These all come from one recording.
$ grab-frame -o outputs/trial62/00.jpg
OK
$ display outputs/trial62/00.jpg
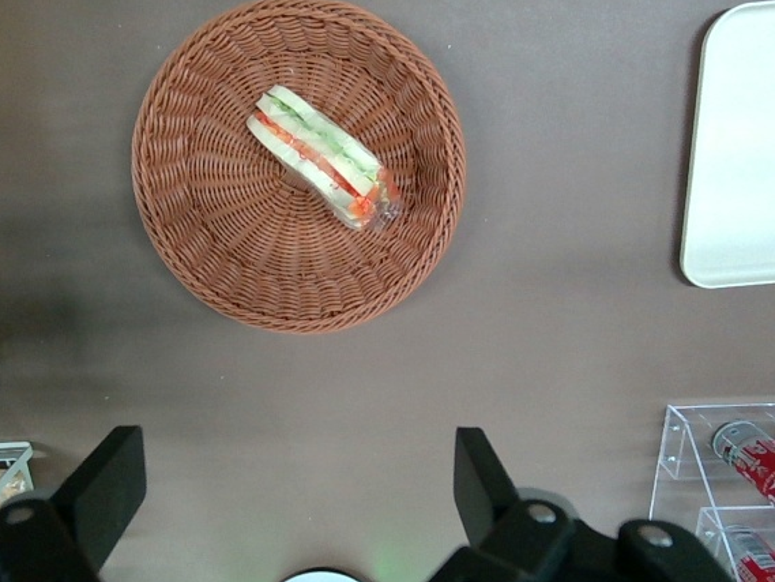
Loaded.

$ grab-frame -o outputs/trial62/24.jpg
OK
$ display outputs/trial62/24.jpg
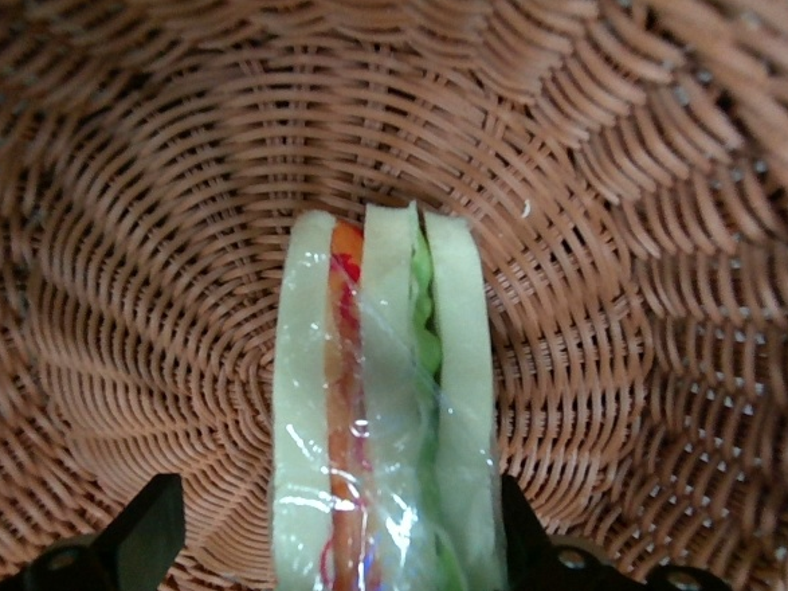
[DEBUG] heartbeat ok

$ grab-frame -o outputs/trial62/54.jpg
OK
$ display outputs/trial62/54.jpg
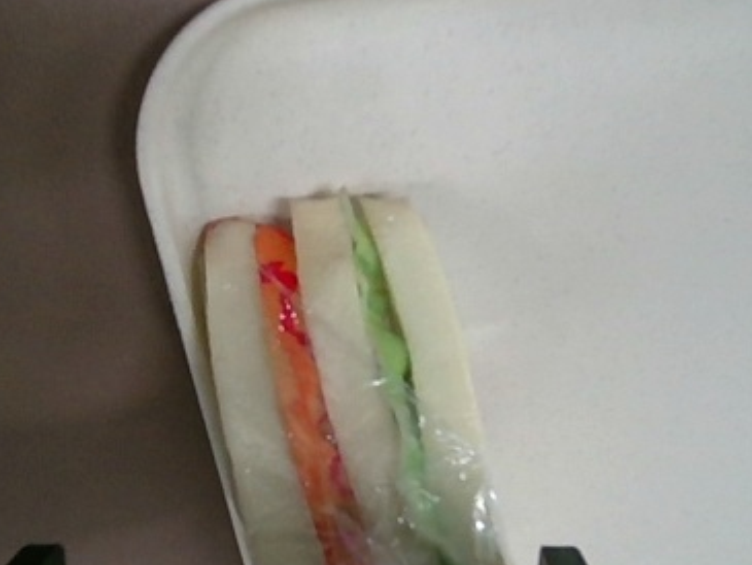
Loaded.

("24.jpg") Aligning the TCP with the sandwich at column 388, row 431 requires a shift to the right.
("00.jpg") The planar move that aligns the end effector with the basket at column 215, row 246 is eleven centimetres left and one centimetre up.
